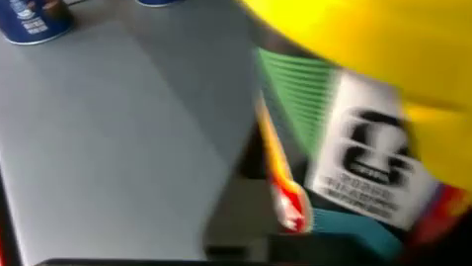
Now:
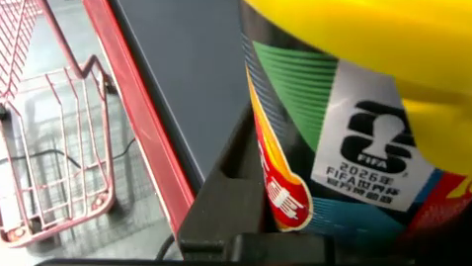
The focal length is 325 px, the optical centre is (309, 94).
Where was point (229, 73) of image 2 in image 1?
[102, 158]
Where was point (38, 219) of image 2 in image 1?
out of view
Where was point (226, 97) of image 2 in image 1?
[91, 191]
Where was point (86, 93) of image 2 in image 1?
hidden
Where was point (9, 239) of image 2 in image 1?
out of view
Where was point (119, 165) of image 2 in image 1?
hidden
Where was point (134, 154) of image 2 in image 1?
hidden
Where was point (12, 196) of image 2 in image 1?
out of view
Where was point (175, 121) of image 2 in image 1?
[16, 239]
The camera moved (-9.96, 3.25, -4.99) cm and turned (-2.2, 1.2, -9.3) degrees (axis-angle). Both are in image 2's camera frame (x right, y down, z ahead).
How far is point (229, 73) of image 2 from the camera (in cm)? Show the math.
In image 1: (102, 158)
Lens distortion: small
Without the rotation = (102, 158) rotated by (2.2, -1.2, 9.3) degrees = (87, 111)
Shift in x = 87 - 229 = -142 px
Pixels from centre = 87 - 309 = -222 px
Depth = (focal length * move right - pixels from centre * move ahead) / shift = (325 * (-9.96) - (-222) * (-4.99)) / (-142) = (-3237 - 1107.78) / (-142) = -4344.78 / (-142) = 30.6 cm
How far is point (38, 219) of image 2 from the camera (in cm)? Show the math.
In image 1: out of view, so can't triangulate
Estimated depth ~ 102.0 cm
